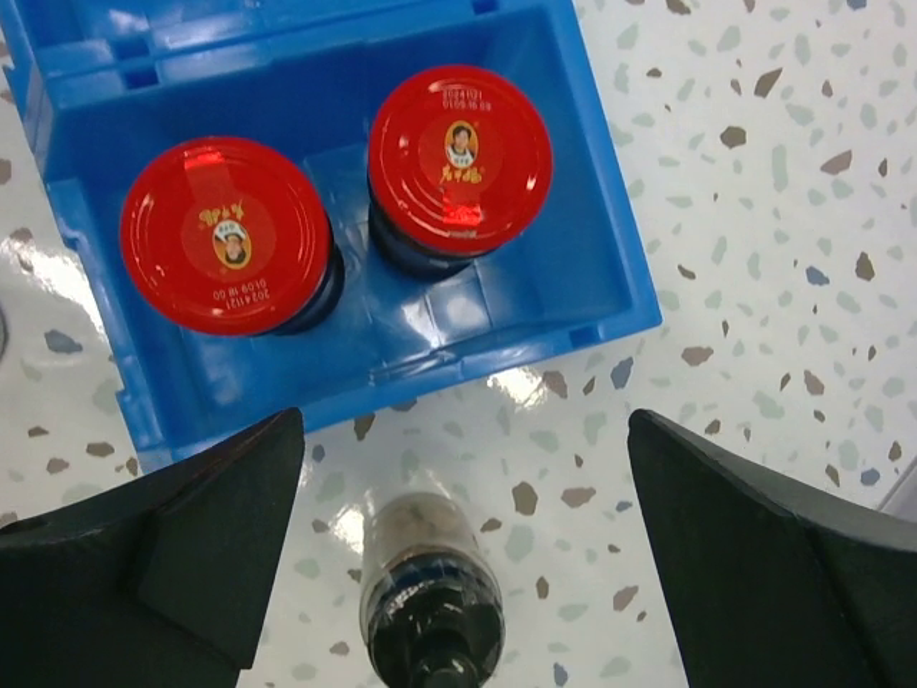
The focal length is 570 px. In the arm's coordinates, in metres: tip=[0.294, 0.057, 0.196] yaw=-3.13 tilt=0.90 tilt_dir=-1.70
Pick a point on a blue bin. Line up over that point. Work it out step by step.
Blue bin: pixel (116, 79)
Spot straight below the gripper: (432, 400)
Gap right in the image ≈ -0.115 m
Gap up in the image ≈ 0.117 m
Image right, in the arm's axes = (cos(yaw), sin(yaw)) = (cos(-3.13), sin(-3.13)) = (-1.000, -0.012)
Image up, in the arm's axes = (-sin(yaw), cos(yaw)) = (0.012, -1.000)
Move = gap right × image right + gap up × image up = -0.115 × (-1.000, -0.012) + 0.117 × (0.012, -1.000) = (0.116, -0.116) m
New position = tip + move = (0.294, 0.057) + (0.116, -0.116) = (0.410, -0.059) m
Distance to move = √(0.116² + (-0.116)²) = 0.164 m
Lined up before moving (within 0.02 m)? 0.164 ≥ 0.02, so no
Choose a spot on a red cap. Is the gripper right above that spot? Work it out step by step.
Red cap: pixel (224, 222)
Spot straight below the gripper: (432, 400)
Gap right in the image ≈ -0.071 m
Gap up in the image ≈ 0.061 m
Image right, in the arm's axes = (cos(yaw), sin(yaw)) = (cos(-3.13), sin(-3.13)) = (-1.000, -0.012)
Image up, in the arm's axes = (-sin(yaw), cos(yaw)) = (0.012, -1.000)
Move = gap right × image right + gap up × image up = -0.071 × (-1.000, -0.012) + 0.061 × (0.012, -1.000) = (0.072, -0.060) m
New position = tip + move = (0.294, 0.057) + (0.072, -0.060) = (0.366, -0.003) m
Distance to move = √(0.072² + (-0.060)²) = 0.094 m
Lined up (within 0.02 m)? 0.094 ≥ 0.02, so no
